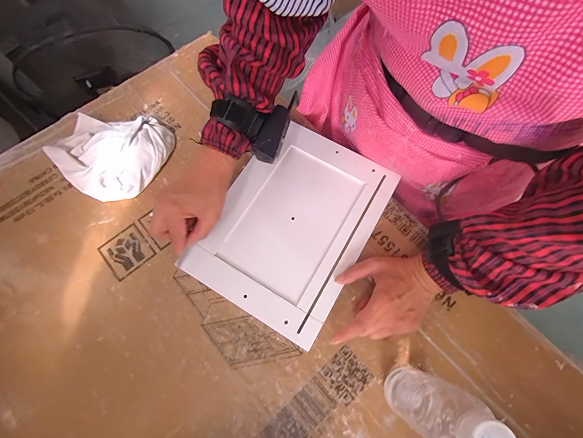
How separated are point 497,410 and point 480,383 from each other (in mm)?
32

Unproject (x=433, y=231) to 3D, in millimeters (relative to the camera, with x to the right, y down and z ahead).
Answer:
(195, 17, 395)

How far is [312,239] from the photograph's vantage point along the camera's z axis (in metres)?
0.42

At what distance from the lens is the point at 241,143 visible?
1.148 ft

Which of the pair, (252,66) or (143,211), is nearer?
(252,66)

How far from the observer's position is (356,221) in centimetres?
42.2

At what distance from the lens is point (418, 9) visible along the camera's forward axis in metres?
0.19

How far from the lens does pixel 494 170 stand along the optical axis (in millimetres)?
349

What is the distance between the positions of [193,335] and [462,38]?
0.41 m

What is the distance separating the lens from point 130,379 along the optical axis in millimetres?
364

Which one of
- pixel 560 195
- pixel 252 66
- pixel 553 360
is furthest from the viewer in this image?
pixel 553 360

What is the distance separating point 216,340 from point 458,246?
1.050 ft

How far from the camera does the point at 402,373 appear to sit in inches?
13.67

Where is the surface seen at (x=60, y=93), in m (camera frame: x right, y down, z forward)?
(-0.849, -0.461, 1.055)

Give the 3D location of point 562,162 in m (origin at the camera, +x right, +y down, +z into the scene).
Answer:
(0.224, -0.046, 0.238)

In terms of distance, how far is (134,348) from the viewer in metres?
0.38

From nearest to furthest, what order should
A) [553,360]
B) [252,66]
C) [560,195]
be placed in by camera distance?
[560,195], [252,66], [553,360]

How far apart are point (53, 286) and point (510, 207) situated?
22.37 inches

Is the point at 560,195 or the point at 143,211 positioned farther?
the point at 143,211

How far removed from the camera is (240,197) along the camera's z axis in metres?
0.43

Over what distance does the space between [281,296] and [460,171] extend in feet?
0.90

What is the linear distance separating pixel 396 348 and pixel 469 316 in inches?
4.35
